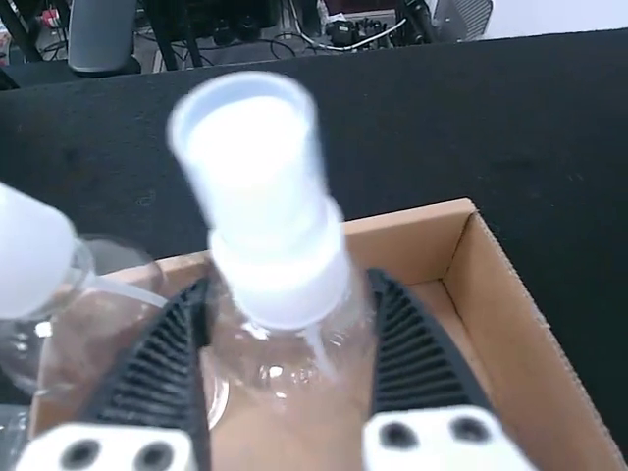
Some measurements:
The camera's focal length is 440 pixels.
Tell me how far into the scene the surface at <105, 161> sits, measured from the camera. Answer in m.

0.230 m

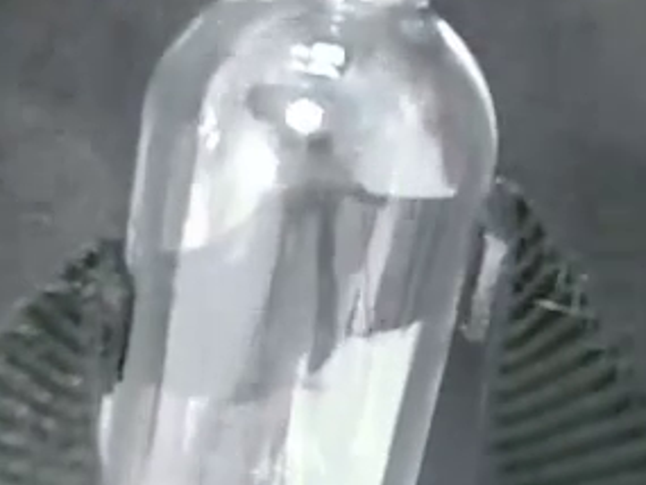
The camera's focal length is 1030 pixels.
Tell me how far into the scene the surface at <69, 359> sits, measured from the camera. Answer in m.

0.105 m

